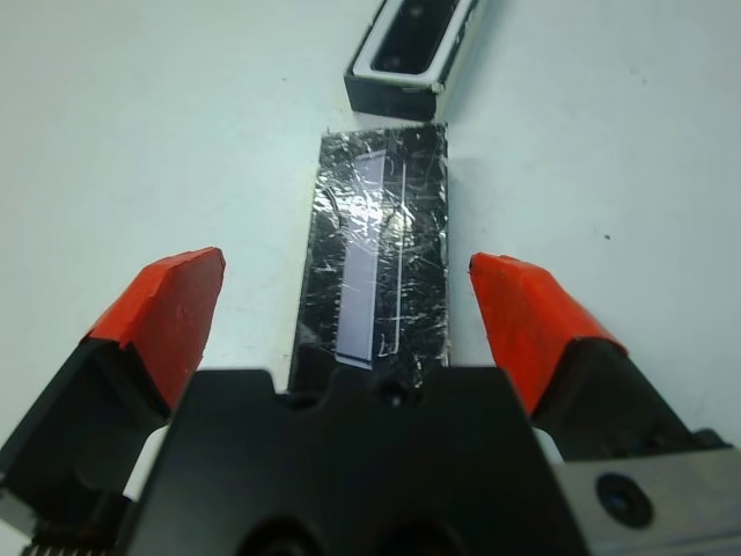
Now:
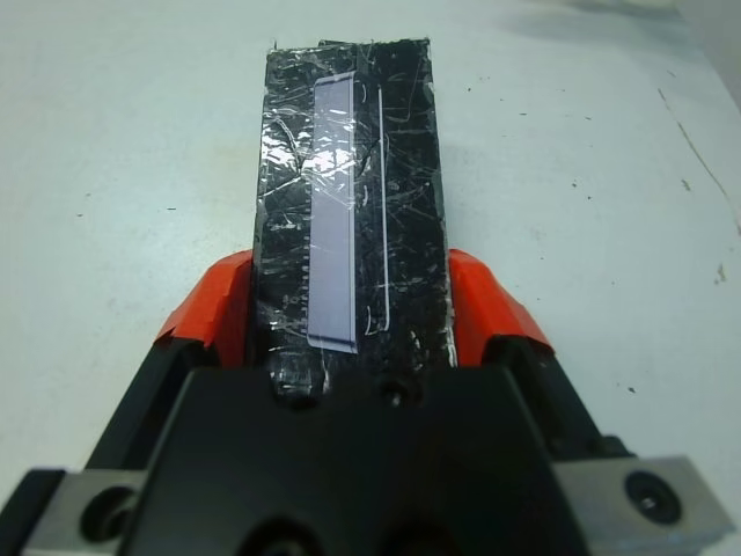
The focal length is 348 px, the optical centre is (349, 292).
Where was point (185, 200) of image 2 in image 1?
[283, 77]
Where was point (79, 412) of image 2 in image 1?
[197, 196]
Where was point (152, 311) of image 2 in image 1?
[246, 146]
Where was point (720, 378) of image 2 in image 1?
[717, 274]
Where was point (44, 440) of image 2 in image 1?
[178, 207]
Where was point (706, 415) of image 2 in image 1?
[679, 299]
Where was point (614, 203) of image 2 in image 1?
[671, 100]
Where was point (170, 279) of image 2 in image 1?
[261, 128]
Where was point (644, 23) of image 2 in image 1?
out of view
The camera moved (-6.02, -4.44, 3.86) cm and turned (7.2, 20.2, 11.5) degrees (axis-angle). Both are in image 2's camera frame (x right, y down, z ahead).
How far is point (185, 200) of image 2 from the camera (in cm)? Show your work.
Match in image 1: (283, 77)
Lens distortion: small
Without the rotation = (283, 77) rotated by (-7.2, -20.2, -11.5) degrees = (107, 136)
Parallax in x = 107 − 185 = -78 px
Pixels from centre = 107 − 349 = -242 px
Depth = (focal length × move right − pixels from centre × move ahead) / parallax = (348 × (-6.02) − (-242) × 3.86) / (-78) = (-2094.96 − (-934.12)) / (-78) = -1160.84 / (-78) = 14.9 cm
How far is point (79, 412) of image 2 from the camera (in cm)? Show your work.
Match in image 1: (197, 196)
Lens distortion: small
Without the rotation = (197, 196) rotated by (-7.2, -20.2, -11.5) degrees = (5, 276)
Parallax in y = 276 − 412 = -136 px
Pixels from centre = 276 − 292 = -16 px
Depth = (focal length × move down − pixels from centre × move ahead) / parallax = (348 × (-4.44) − (-16) × 3.86) / (-136) = (-1545.12 − (-61.76)) / (-136) = -1483.36 / (-136) = 10.9 cm
